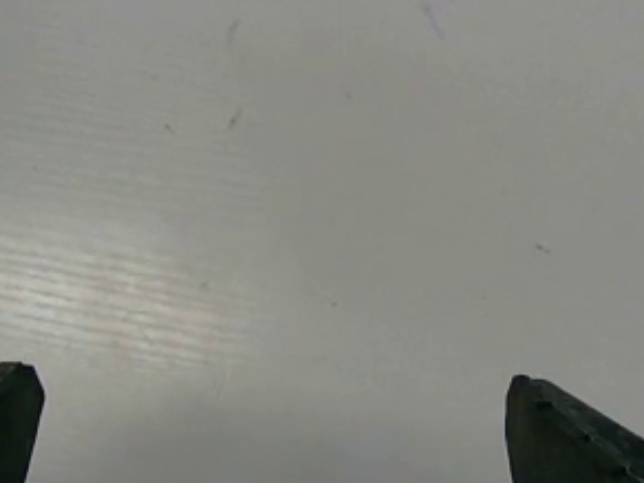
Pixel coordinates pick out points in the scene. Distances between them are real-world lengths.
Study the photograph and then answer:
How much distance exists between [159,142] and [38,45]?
0.064 meters

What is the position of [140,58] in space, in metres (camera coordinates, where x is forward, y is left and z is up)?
(0.363, 0.076, 0.076)

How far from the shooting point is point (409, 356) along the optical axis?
361 millimetres

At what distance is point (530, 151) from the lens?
0.383 meters

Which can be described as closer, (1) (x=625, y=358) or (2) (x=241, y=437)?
(2) (x=241, y=437)

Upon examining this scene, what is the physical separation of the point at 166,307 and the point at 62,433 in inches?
2.52

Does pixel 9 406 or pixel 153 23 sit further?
pixel 153 23

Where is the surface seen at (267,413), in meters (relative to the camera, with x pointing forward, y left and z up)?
(0.349, 0.022, -0.070)

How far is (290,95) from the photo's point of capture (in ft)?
1.216

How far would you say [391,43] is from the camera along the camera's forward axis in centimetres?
38.1

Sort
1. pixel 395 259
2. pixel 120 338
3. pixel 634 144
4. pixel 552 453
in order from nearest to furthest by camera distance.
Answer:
pixel 552 453
pixel 120 338
pixel 395 259
pixel 634 144

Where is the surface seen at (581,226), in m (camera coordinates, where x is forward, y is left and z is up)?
(0.381, -0.113, 0.006)

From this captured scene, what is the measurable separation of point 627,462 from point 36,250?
288 millimetres

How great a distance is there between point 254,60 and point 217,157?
0.148 feet

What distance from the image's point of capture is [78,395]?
0.339 m

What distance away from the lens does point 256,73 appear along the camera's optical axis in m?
0.370

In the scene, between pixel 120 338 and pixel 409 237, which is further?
pixel 409 237

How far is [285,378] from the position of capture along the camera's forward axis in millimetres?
352

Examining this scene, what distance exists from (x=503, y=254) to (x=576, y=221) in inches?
1.45

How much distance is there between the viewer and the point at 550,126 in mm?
386

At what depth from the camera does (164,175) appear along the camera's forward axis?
35.7 centimetres

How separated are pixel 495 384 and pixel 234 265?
0.395ft

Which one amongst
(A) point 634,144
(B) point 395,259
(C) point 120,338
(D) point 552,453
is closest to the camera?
(D) point 552,453
